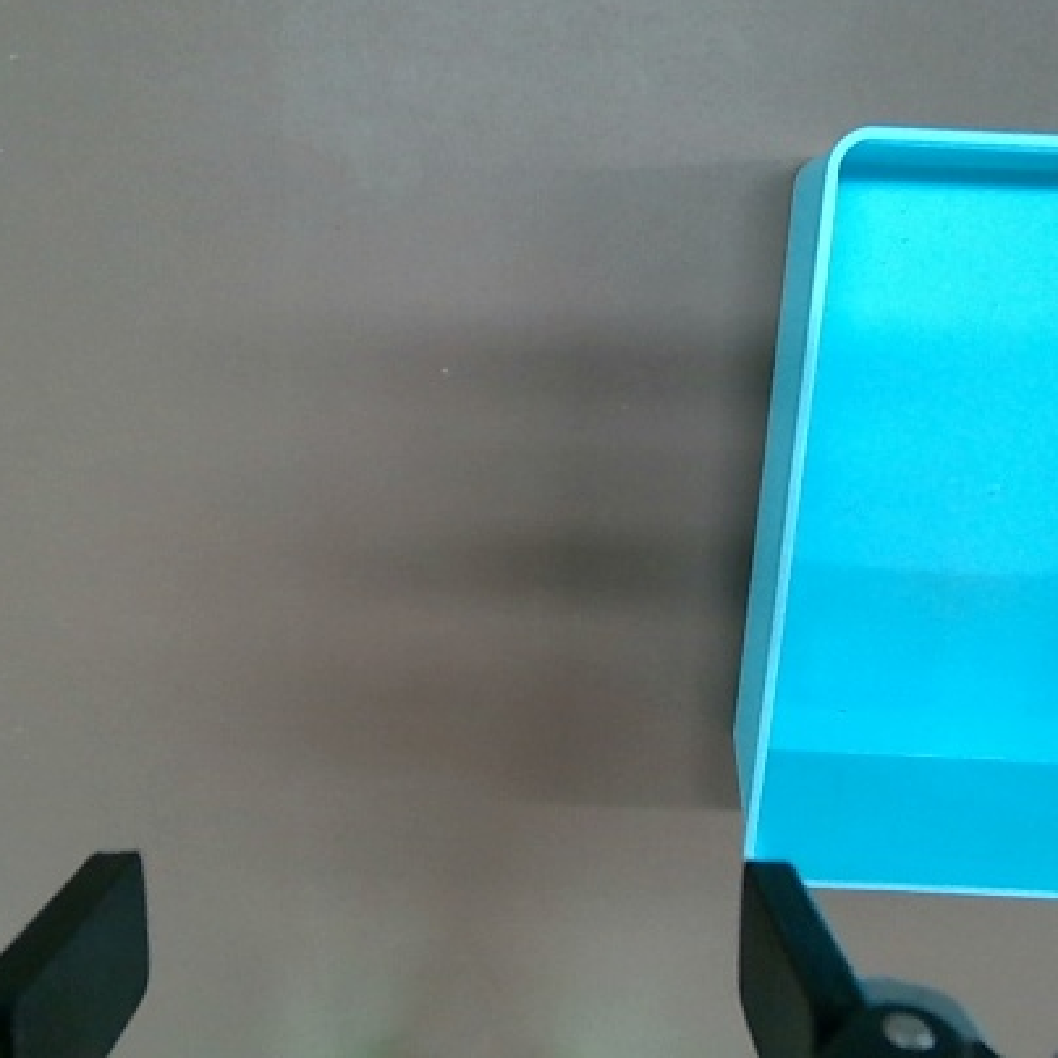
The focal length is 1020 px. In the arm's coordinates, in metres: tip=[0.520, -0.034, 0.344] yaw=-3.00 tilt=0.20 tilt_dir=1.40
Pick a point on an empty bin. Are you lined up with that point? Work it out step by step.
Empty bin: pixel (789, 538)
Going straight down, the gripper lands at: (533, 428)
Gap right in the image ≈ 0.105 m
Gap up in the image ≈ -0.021 m
Image right, in the arm's axes = (cos(yaw), sin(yaw)) = (cos(-3.00), sin(-3.00)) = (-0.990, -0.141)
Image up, in the arm's axes = (-sin(yaw), cos(yaw)) = (0.141, -0.990)
Move = gap right × image right + gap up × image up = 0.105 × (-0.990, -0.141) + (-0.021) × (0.141, -0.990) = (-0.107, 0.006) m
New position = tip + move = (0.520, -0.034) + (-0.107, 0.006) = (0.413, -0.028) m
Distance to move = √((-0.107)² + 0.006²) = 0.107 m
Lined up (within 0.02 m)? 0.107 ≥ 0.02, so no
